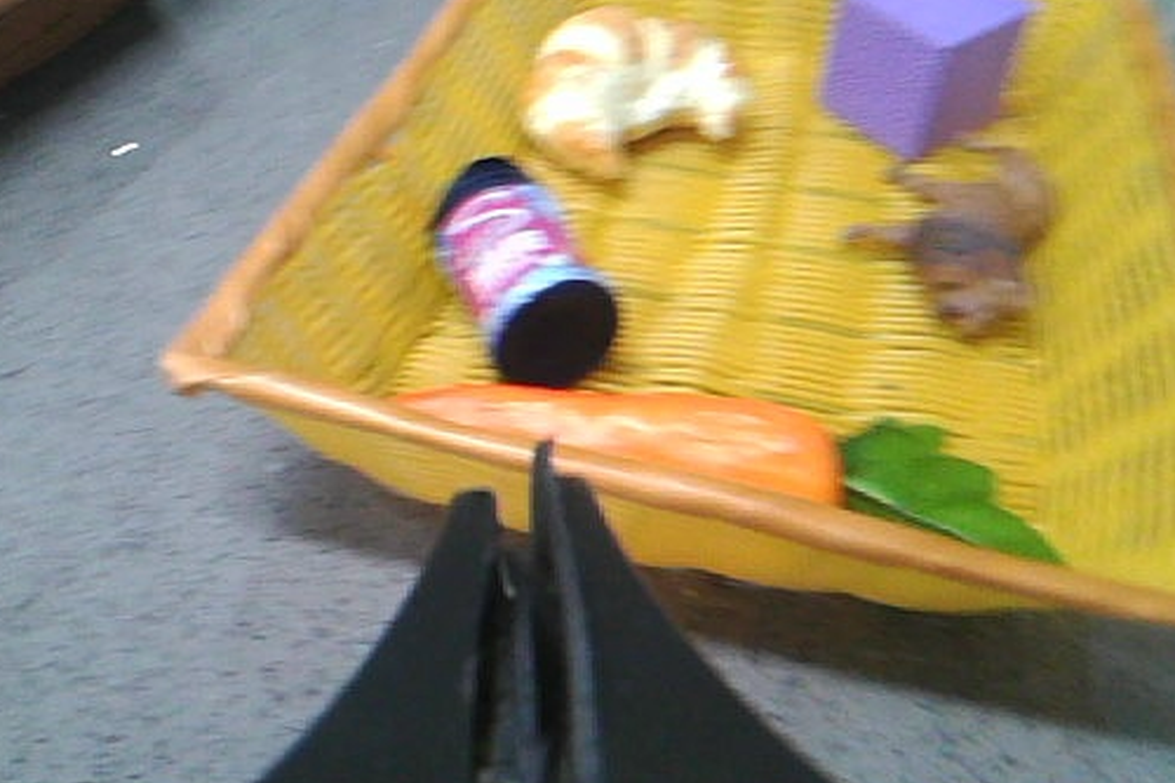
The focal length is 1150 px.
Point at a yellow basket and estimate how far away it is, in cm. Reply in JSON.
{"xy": [348, 403], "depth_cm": 29.4}
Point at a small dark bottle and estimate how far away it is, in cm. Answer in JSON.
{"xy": [522, 273], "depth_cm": 37.1}
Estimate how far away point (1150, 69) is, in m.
0.468
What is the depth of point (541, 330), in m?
0.370
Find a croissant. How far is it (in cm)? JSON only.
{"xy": [633, 83], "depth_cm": 49.9}
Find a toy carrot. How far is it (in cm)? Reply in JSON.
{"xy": [628, 433], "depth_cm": 33.5}
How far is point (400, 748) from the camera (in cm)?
7.0
